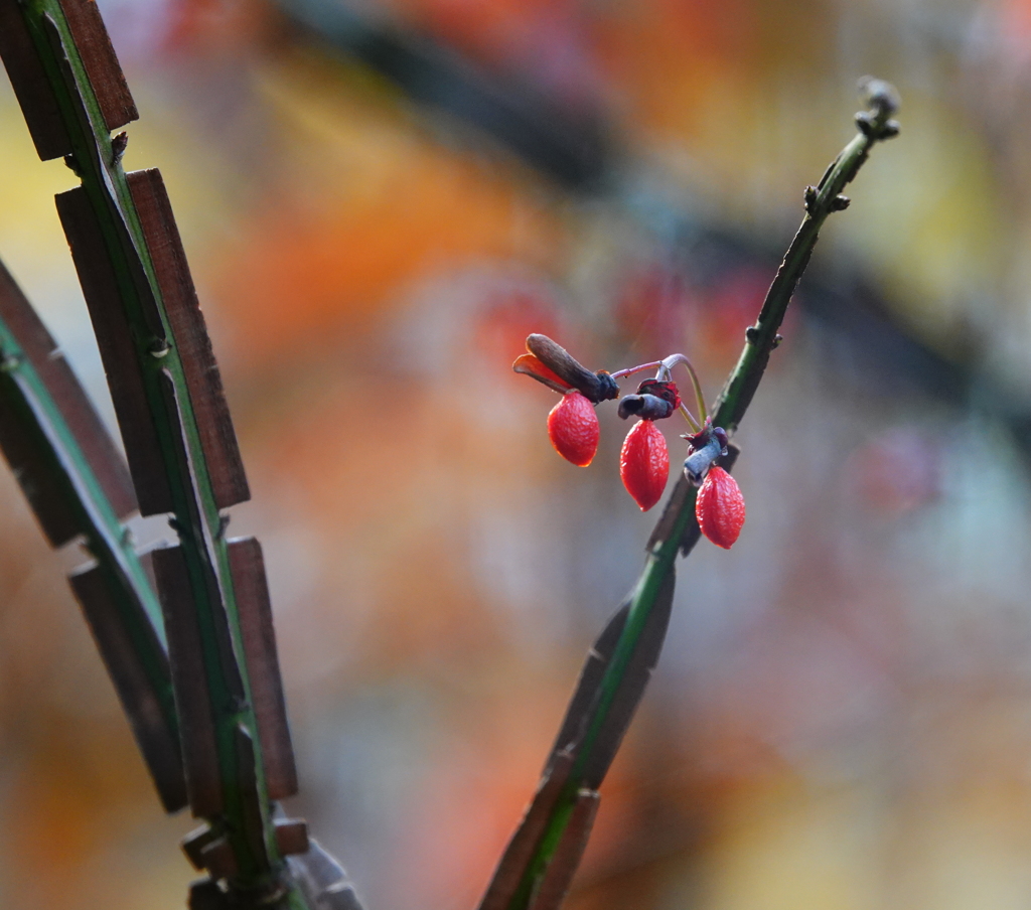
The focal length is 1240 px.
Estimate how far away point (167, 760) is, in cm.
12.0
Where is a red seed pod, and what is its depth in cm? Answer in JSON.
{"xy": [644, 464], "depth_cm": 9.3}
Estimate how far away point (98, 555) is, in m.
0.118
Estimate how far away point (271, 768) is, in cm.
10.8
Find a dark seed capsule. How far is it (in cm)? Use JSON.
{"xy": [572, 370], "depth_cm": 9.0}
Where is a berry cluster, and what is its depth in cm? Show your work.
Pixel: (640, 436)
Opposite edges: (527, 347), (743, 512)
Apparent size = √((743 - 527)² + (512 - 347)²) = 272 px
True size ≈ 2.0 cm
Depth = focal length · true size / apparent size = 1240 · 2.0 / 272 = 9.1 cm
